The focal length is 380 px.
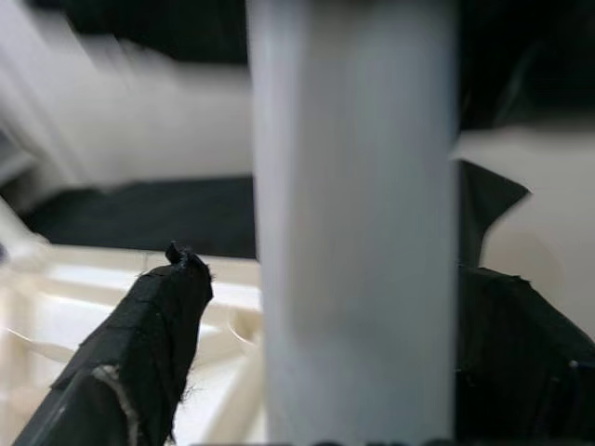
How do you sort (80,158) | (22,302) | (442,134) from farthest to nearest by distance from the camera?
(80,158) > (22,302) > (442,134)

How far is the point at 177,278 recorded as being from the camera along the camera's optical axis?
0.082 meters

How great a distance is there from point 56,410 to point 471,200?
463mm

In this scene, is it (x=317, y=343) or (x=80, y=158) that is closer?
(x=317, y=343)

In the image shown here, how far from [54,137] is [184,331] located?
834 mm

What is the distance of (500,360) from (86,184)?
2.831ft

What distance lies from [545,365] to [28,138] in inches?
36.89

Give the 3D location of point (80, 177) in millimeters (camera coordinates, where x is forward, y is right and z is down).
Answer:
(779, -450, -98)

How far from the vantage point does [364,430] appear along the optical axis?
0.203 feet

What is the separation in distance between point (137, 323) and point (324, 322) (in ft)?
0.105

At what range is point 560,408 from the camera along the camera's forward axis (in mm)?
61

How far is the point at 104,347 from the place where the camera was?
2.40 inches

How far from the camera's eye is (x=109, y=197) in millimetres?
785

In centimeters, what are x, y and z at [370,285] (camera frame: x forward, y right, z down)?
(6.3, 1.2, 1.0)

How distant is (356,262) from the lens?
0.207 feet

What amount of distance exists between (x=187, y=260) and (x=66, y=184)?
0.843 m

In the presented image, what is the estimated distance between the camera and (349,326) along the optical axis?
6.3 cm

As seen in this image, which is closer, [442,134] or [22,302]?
[442,134]

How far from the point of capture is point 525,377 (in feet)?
0.222

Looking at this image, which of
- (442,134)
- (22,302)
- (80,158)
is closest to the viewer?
(442,134)

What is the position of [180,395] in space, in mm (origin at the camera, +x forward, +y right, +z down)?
(75, -23, 34)

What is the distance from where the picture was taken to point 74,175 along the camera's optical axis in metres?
0.779

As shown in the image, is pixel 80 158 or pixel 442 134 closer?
pixel 442 134
